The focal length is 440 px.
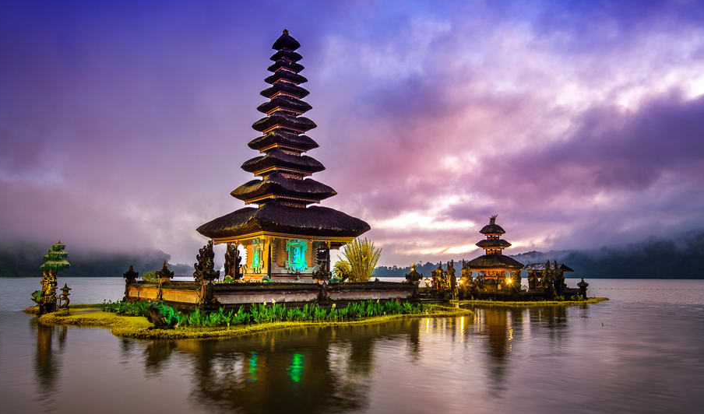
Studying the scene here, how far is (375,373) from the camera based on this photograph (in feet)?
37.5

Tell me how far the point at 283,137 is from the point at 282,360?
89.4ft

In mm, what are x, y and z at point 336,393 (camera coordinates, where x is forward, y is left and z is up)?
(9439, 330, -4021)

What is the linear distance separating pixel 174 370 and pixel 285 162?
1041 inches

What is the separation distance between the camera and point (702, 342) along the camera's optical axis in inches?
743

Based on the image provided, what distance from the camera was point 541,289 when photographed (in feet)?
155

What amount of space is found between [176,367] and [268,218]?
63.7 ft

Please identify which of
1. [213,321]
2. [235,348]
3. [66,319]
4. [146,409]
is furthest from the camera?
[66,319]

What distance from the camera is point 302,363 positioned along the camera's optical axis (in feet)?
41.0

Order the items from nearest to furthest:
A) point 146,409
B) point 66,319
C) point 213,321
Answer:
point 146,409, point 213,321, point 66,319

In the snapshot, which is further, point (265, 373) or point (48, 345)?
point (48, 345)

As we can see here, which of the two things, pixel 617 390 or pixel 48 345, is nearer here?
pixel 617 390

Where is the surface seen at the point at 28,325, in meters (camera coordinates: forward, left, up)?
(22.90, 16.95, -6.21)

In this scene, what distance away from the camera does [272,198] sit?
117 feet

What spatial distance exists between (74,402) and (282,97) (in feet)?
111

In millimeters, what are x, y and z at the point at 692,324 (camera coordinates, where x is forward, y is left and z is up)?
(27256, -21215, -7292)

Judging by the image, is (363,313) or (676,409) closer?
(676,409)

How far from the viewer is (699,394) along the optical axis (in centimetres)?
1011

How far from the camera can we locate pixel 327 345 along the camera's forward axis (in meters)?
15.9

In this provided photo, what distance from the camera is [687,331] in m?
23.0

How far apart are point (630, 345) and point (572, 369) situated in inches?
272

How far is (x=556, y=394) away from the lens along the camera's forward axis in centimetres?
961

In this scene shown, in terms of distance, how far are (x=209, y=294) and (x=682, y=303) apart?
186 ft
